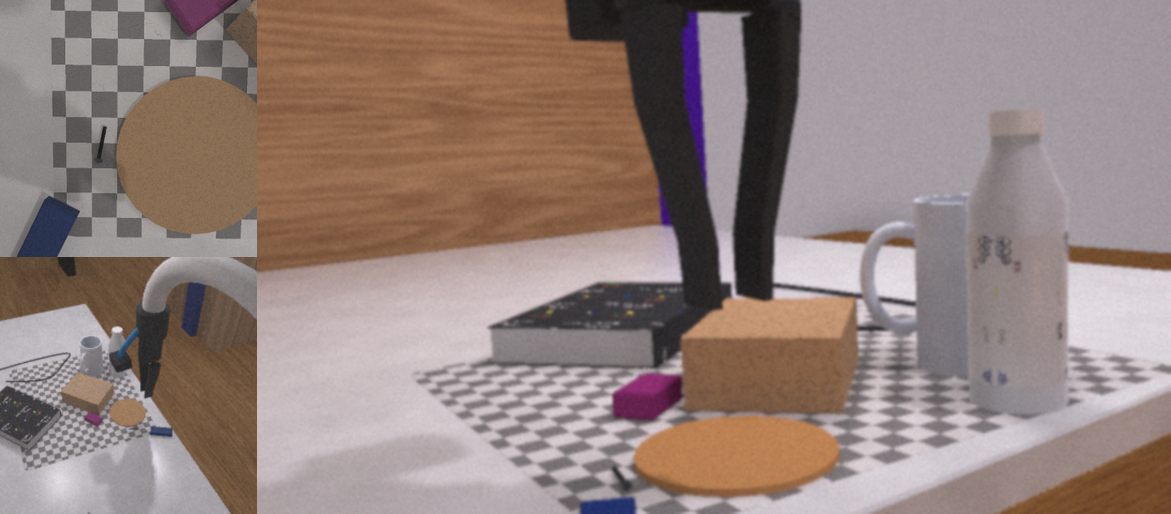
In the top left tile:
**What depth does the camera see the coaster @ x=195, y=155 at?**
Looks like 20.2 centimeters.

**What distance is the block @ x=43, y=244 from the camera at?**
20.4 centimeters, roughly.

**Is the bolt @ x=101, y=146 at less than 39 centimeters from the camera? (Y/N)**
Y

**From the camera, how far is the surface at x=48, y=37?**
That's 20.9 centimeters.

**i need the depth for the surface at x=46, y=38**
Maybe 20.9 centimeters.

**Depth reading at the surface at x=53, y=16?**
Depth: 20.7 centimeters.

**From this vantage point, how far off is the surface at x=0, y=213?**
It's 21.8 centimeters away.

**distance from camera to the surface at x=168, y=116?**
Maybe 20.2 centimeters.

